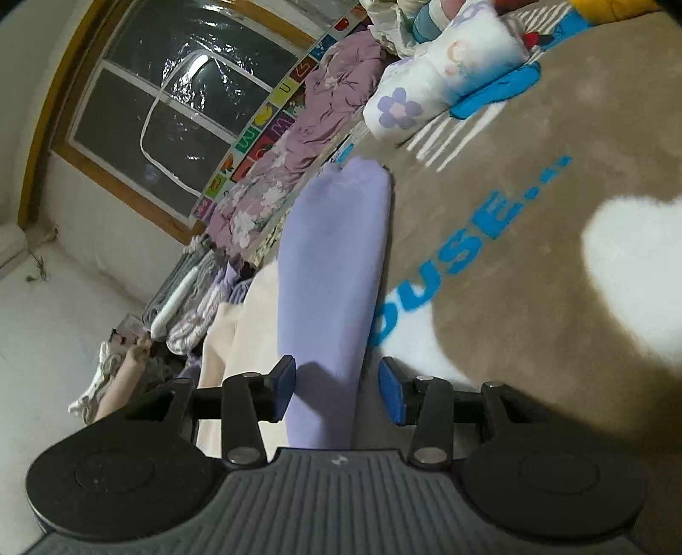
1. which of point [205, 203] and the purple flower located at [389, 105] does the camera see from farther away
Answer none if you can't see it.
Point [205, 203], I'd say.
